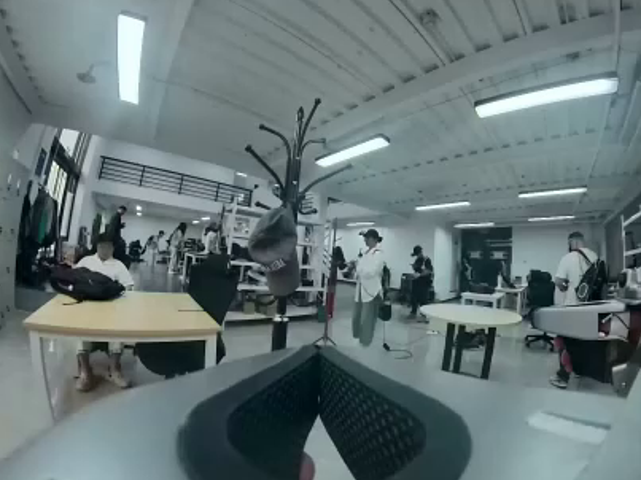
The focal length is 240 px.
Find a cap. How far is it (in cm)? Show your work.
Position in the image: (274, 239)
Opposite edges: (270, 211), (277, 297)
Size in the image = √((277 − 270)² + (297 − 211)²) = 86 px
Real size ≈ 27.4 cm
Depth = focal length × real size ÷ size in the image = 240 × 27.4 ÷ 86 = 76.5 cm
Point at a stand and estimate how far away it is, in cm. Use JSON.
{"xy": [291, 194], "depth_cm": 80.1}
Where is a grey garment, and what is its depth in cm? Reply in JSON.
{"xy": [366, 312], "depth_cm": 284.3}
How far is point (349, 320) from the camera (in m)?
4.29
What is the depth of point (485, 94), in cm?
189.0
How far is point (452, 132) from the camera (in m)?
2.69
